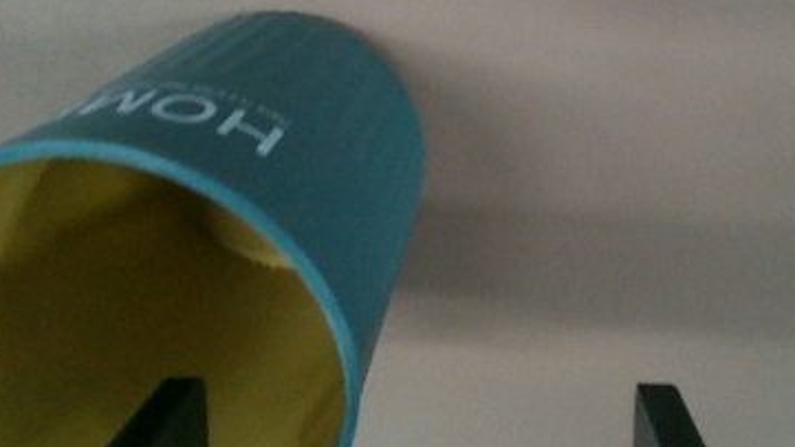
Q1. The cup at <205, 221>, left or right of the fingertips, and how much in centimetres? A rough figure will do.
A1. 7 centimetres to the left to line up with the cup at <205, 221>.

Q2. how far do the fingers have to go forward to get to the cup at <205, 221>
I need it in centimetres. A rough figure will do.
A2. That'd be 8 centimetres.

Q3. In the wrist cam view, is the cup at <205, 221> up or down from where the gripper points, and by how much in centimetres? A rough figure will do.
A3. Nudge it 2 centimetres up.

